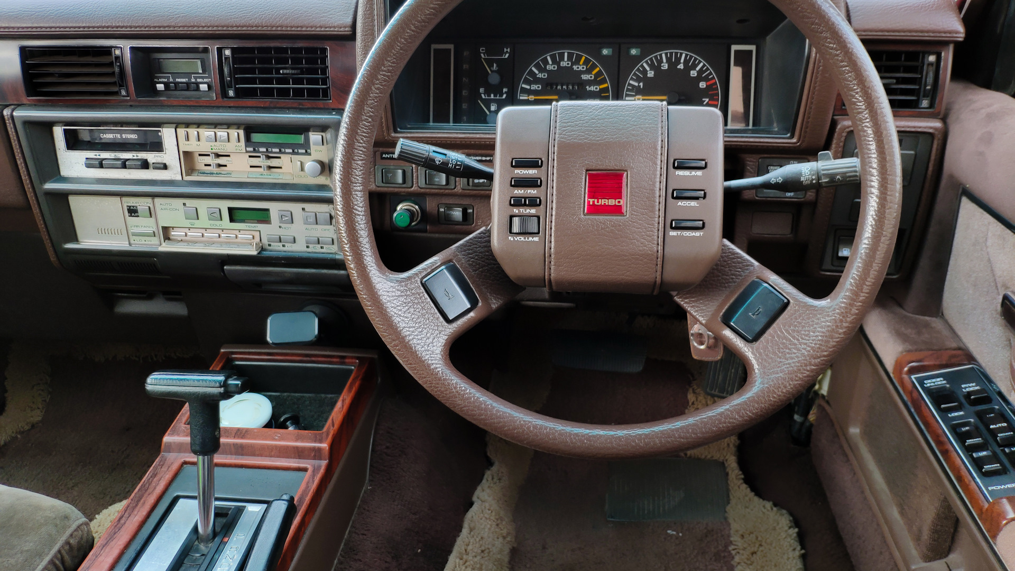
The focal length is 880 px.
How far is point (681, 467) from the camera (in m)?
0.809
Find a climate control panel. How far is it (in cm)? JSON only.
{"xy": [204, 223], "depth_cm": 68.7}
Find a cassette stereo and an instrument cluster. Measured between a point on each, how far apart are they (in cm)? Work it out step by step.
Cassette stereo: at (195, 153), depth ≈ 66.7 cm
Instrument cluster: at (587, 77), depth ≈ 66.1 cm
Difference across the image ≈ 30.3 cm
Depth difference = 66.7 - 66.1 = 0.6 cm
Total distance = √(difference across the image² + depth difference²) = √(30.3² + 0.6²) = 30.3 cm
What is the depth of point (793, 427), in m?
0.803
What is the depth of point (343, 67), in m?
0.628
